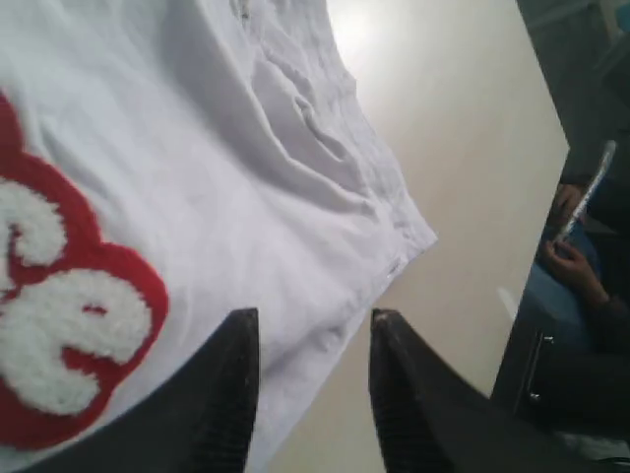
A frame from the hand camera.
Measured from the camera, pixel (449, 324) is 0.411 metres away.
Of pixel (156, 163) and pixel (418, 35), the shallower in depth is pixel (156, 163).
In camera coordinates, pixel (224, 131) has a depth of 0.237 metres.
